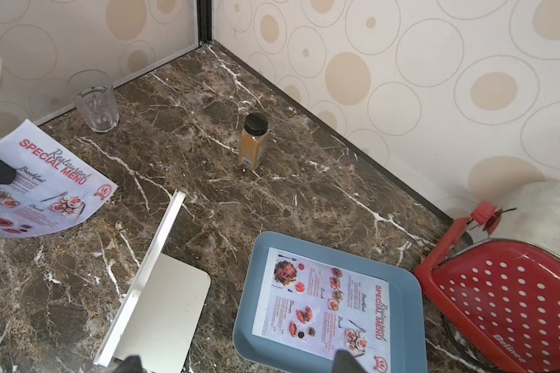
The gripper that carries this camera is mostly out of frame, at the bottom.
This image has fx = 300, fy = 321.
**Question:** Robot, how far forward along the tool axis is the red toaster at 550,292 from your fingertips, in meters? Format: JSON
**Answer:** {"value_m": 0.201}

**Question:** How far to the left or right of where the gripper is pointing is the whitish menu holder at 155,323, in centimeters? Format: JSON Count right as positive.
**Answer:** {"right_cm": -12.2}

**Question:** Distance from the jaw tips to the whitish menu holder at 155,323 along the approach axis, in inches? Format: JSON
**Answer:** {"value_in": 9.7}

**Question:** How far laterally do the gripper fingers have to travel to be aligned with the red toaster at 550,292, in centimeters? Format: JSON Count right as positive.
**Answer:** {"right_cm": 36.1}

